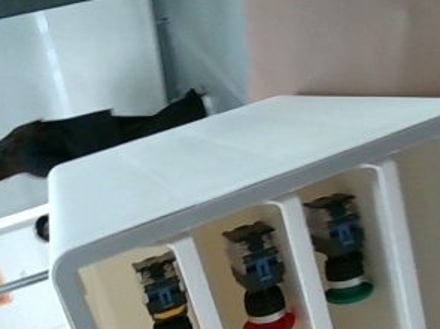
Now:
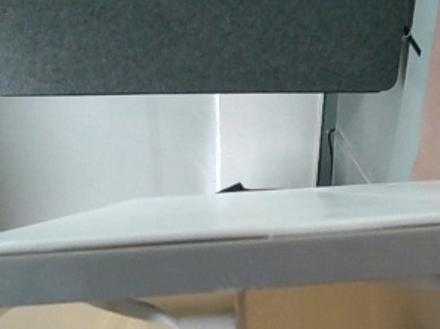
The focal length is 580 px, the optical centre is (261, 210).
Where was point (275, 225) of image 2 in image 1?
[196, 199]
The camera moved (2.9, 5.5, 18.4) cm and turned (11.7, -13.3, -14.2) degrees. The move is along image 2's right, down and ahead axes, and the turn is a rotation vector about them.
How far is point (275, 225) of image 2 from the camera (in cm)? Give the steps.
Match in image 1: (196, 199)
Lens distortion: small
With the camera's turn undone = (196, 199) rotated by (-11.7, 13.3, 14.2) degrees = (320, 319)
Parallax in y = 319 - 225 = 94 px
Pixels from centre = 319 - 210 = 109 px
Depth = (focal length × move down - pixels from centre × move ahead) / parallax = (580 × 5.5 - 109 × 18.4) / 94 = (3190 - 2005.6) / 94 = 1184.4 / 94 = 12.6 cm
